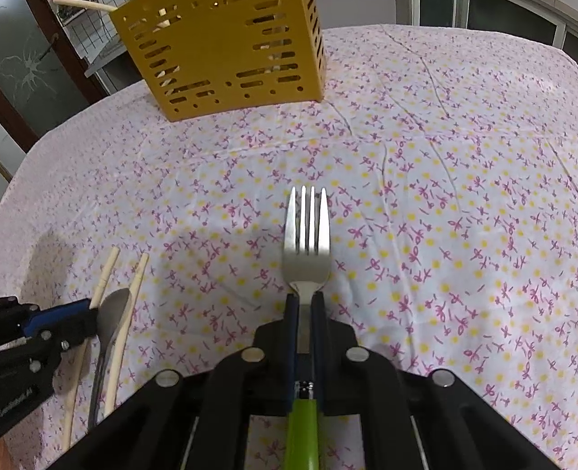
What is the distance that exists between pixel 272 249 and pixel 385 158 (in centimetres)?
8.5

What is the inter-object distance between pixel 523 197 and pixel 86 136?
0.467 meters

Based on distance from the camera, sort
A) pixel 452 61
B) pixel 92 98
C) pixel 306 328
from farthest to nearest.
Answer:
pixel 92 98 → pixel 452 61 → pixel 306 328

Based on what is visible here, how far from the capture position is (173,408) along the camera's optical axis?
5.7 centimetres

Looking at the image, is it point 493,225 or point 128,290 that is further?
point 128,290

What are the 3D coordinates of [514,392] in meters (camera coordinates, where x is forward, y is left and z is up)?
(0.079, -0.100, -0.073)

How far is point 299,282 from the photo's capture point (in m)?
0.131

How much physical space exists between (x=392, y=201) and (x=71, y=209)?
0.282m

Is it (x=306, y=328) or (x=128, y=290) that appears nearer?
(x=306, y=328)

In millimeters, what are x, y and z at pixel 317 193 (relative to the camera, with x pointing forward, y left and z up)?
(155, -16, 23)

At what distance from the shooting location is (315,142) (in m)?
0.177

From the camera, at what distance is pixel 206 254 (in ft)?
0.501

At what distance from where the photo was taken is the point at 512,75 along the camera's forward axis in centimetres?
17.3

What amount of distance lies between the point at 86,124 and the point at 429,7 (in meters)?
1.311

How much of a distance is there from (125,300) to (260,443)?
115 millimetres

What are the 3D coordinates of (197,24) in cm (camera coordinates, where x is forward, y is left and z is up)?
(15.1, 6.8, 15.1)

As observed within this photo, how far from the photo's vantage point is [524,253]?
0.107 meters

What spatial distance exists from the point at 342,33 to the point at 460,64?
5.68 inches

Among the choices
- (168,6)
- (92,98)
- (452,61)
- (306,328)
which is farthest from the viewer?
(92,98)

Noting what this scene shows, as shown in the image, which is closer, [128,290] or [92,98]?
[128,290]

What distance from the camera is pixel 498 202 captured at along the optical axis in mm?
125

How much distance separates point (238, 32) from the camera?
15.7 cm

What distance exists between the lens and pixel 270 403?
0.067 meters
